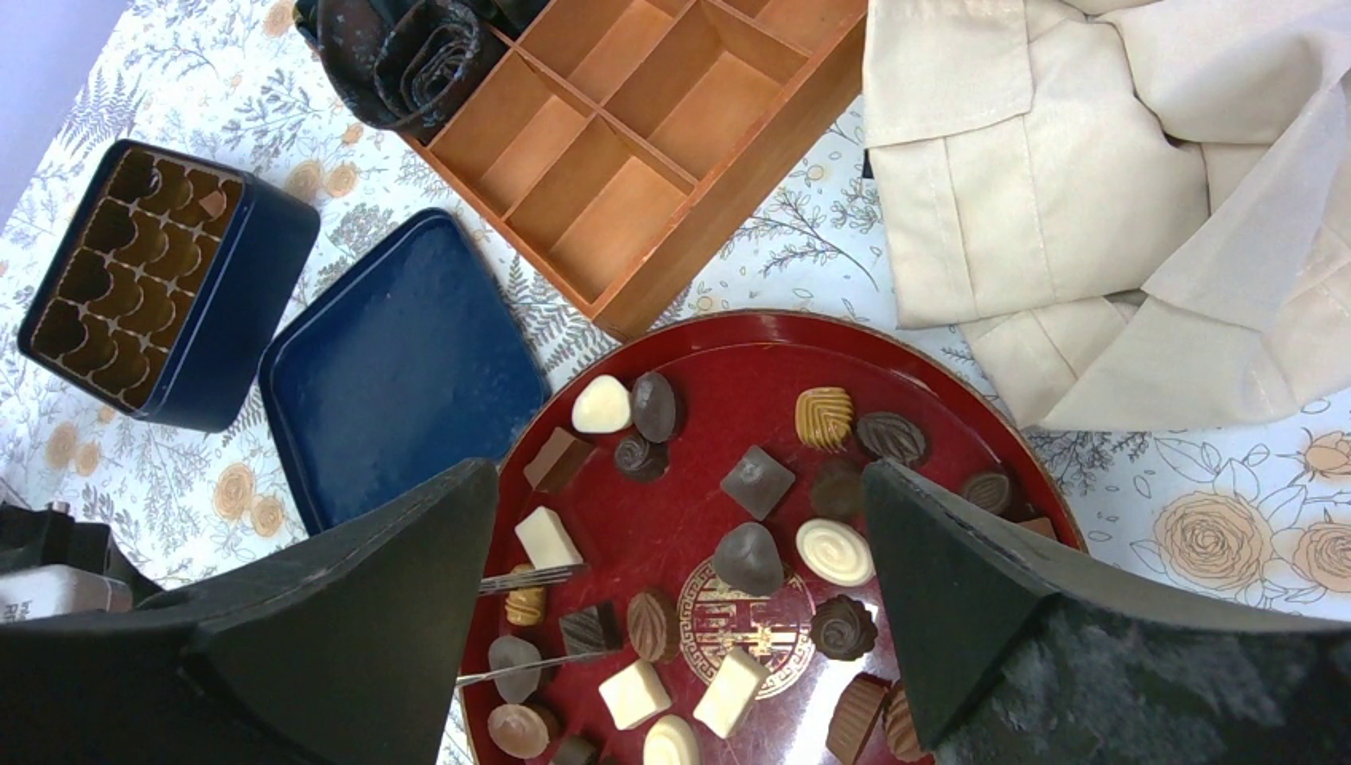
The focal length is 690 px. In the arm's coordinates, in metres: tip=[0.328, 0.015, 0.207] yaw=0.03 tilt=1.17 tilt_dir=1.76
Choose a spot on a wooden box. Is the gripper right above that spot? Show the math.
Wooden box: at (649, 110)
Going straight down, the gripper lands at: (822, 529)
Error right in the image ≈ -0.087 m
Error up in the image ≈ 0.245 m
Image right, in the arm's axes = (cos(yaw), sin(yaw)) = (cos(0.03), sin(0.03)) = (1.000, 0.030)
Image up, in the arm's axes = (-sin(yaw), cos(yaw)) = (-0.030, 1.000)
Move = error right × image right + error up × image up = -0.087 × (1.000, 0.030) + 0.245 × (-0.030, 1.000) = (-0.094, 0.242) m
Goal = tip + move = (0.328, 0.015) + (-0.094, 0.242) = (0.234, 0.257) m
Length of the move = √((-0.094)² + 0.242²) = 0.260 m
Lined up (within 0.02 m)? 0.260 ≥ 0.02, so no
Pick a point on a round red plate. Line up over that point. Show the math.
Round red plate: at (743, 359)
Going straight down, the gripper lands at: (822, 529)
Error right in the image ≈ -0.037 m
Error up in the image ≈ 0.089 m
Image right, in the arm's axes = (cos(yaw), sin(yaw)) = (cos(0.03), sin(0.03)) = (1.000, 0.030)
Image up, in the arm's axes = (-sin(yaw), cos(yaw)) = (-0.030, 1.000)
Move = error right × image right + error up × image up = -0.037 × (1.000, 0.030) + 0.089 × (-0.030, 1.000) = (-0.040, 0.088) m
Goal = tip + move = (0.328, 0.015) + (-0.040, 0.088) = (0.288, 0.103) m
Length of the move = √((-0.040)² + 0.088²) = 0.097 m
Lined up to begin with (within 0.02 m)? 0.097 ≥ 0.02, so no
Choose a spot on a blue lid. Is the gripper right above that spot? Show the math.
Blue lid: at (400, 381)
Going straight down, the gripper lands at: (822, 529)
Error right in the image ≈ -0.268 m
Error up in the image ≈ 0.102 m
Image right, in the arm's axes = (cos(yaw), sin(yaw)) = (cos(0.03), sin(0.03)) = (1.000, 0.030)
Image up, in the arm's axes = (-sin(yaw), cos(yaw)) = (-0.030, 1.000)
Move = error right × image right + error up × image up = -0.268 × (1.000, 0.030) + 0.102 × (-0.030, 1.000) = (-0.271, 0.094) m
Goal = tip + move = (0.328, 0.015) + (-0.271, 0.094) = (0.057, 0.109) m
Length of the move = √((-0.271)² + 0.094²) = 0.287 m
Lined up (within 0.02 m)? 0.287 ≥ 0.02, so no
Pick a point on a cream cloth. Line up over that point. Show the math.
Cream cloth: at (1109, 150)
Going straight down, the gripper lands at: (822, 529)
Error right in the image ≈ 0.131 m
Error up in the image ≈ 0.147 m
Image right, in the arm's axes = (cos(yaw), sin(yaw)) = (cos(0.03), sin(0.03)) = (1.000, 0.030)
Image up, in the arm's axes = (-sin(yaw), cos(yaw)) = (-0.030, 1.000)
Move = error right × image right + error up × image up = 0.131 × (1.000, 0.030) + 0.147 × (-0.030, 1.000) = (0.127, 0.151) m
Goal = tip + move = (0.328, 0.015) + (0.127, 0.151) = (0.455, 0.166) m
Length of the move = √(0.127² + 0.151²) = 0.197 m
Lined up to begin with (within 0.02 m)? 0.197 ≥ 0.02, so no
